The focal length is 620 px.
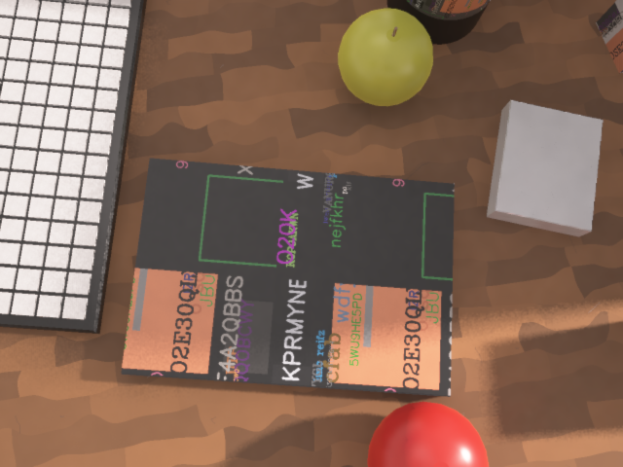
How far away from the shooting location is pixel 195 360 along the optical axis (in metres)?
0.467

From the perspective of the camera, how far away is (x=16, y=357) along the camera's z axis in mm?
477

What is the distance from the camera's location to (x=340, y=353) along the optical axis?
1.556 ft

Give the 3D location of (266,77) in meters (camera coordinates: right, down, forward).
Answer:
(-0.039, -0.136, 0.539)

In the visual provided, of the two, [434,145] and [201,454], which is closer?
[201,454]

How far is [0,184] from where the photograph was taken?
1.600ft

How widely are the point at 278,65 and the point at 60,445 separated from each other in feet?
1.161

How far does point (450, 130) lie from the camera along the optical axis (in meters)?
0.539

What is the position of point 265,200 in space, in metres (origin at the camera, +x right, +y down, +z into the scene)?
(-0.037, -0.026, 0.497)

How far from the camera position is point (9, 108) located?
501 millimetres

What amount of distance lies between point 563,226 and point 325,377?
229 millimetres

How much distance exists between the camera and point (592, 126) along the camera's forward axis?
0.523m

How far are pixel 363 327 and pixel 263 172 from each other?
0.147 m

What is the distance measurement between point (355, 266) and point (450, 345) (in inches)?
3.76

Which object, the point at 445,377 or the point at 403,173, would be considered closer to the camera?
the point at 445,377

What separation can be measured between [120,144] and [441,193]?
0.265 m

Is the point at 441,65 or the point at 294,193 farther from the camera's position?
the point at 441,65

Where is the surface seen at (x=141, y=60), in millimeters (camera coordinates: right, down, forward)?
(-147, -149, 535)

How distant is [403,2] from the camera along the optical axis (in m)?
0.525

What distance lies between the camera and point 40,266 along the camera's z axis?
476mm

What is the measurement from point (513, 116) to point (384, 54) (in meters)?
0.129
